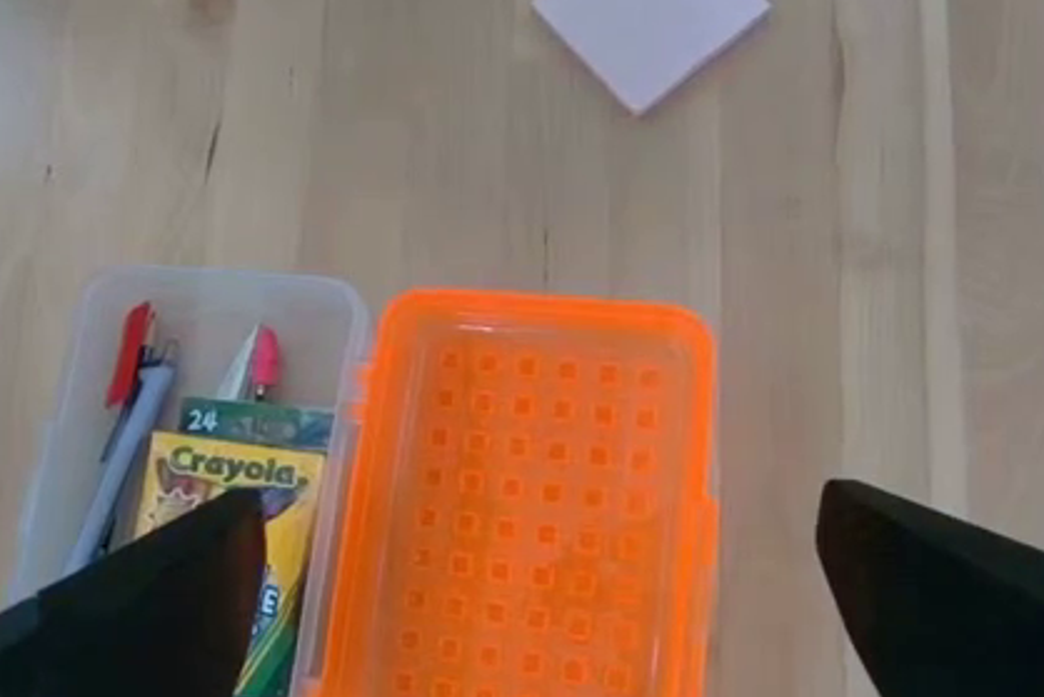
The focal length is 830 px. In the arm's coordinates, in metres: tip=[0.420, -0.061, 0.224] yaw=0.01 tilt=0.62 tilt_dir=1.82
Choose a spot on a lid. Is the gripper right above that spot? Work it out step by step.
Lid: at (528, 563)
Spot straight below the gripper: (599, 577)
Gap right in the image: about -0.028 m
Gap up in the image: about 0.005 m
Image right, in the arm's axes = (cos(yaw), sin(yaw)) = (cos(0.01), sin(0.01)) = (1.000, 0.010)
Image up, in the arm's axes = (-sin(yaw), cos(yaw)) = (-0.010, 1.000)
Move = gap right * image right + gap up * image up = -0.028 * (1.000, 0.010) + 0.005 * (-0.010, 1.000) = (-0.028, 0.005) m
Goal = tip + move = (0.420, -0.061) + (-0.028, 0.005) = (0.392, -0.056) m
Distance to move = sqrt((-0.028)^2 + 0.005^2) = 0.028 m
Lined up (within 0.02 m)? 0.028 >= 0.02, so no
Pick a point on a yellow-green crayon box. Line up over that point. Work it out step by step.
Yellow-green crayon box: at (285, 500)
Spot straight below the gripper: (599, 577)
Gap right in the image: about -0.119 m
Gap up in the image: about 0.029 m
Image right, in the arm's axes = (cos(yaw), sin(yaw)) = (cos(0.01), sin(0.01)) = (1.000, 0.010)
Image up, in the arm's axes = (-sin(yaw), cos(yaw)) = (-0.010, 1.000)
Move = gap right * image right + gap up * image up = -0.119 * (1.000, 0.010) + 0.029 * (-0.010, 1.000) = (-0.119, 0.028) m
Goal = tip + move = (0.420, -0.061) + (-0.119, 0.028) = (0.301, -0.033) m
Distance to move = sqrt((-0.119)^2 + 0.028^2) = 0.122 m
Lined up before moving (within 0.02 m)? 0.122 >= 0.02, so no
